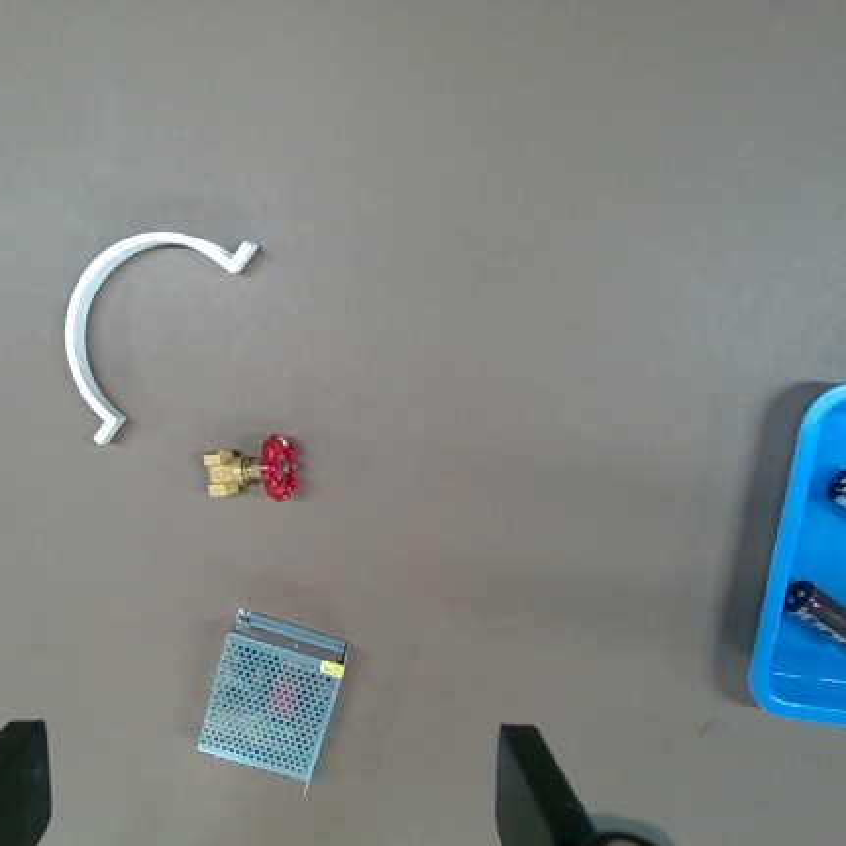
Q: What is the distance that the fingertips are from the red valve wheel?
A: Around 42.2 cm, I'd say.
